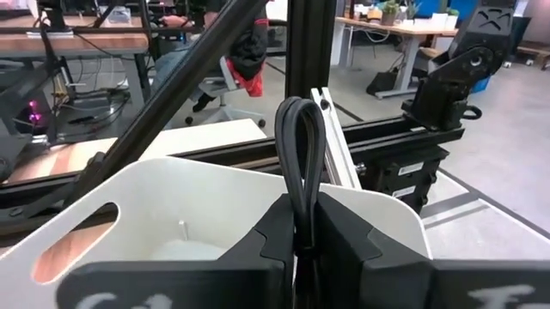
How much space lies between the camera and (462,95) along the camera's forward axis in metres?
0.381

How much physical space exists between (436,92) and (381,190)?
0.159 m

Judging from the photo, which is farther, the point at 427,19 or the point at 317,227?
the point at 427,19

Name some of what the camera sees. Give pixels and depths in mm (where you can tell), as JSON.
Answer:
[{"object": "white bin", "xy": [155, 202], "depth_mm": 209}, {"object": "black cable", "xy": [302, 162]}]

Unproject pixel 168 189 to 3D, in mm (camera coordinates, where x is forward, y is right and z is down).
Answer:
(210, -83, 24)

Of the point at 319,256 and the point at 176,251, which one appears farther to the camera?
the point at 176,251

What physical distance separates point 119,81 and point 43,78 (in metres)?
0.652

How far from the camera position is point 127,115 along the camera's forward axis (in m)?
2.005

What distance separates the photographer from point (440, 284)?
0.117ft

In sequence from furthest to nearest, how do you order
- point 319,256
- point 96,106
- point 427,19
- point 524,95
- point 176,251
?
point 524,95 > point 427,19 > point 96,106 > point 176,251 > point 319,256

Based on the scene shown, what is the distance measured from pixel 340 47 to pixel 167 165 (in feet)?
13.115

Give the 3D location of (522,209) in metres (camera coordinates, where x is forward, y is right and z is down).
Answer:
(1.595, 1.421, 0.301)

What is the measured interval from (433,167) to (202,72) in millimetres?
359

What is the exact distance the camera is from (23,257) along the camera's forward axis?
135 mm

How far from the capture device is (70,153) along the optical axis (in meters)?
0.361

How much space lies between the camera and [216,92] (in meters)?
2.045

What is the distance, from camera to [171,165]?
0.671ft

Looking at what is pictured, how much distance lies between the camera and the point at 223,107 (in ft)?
7.522
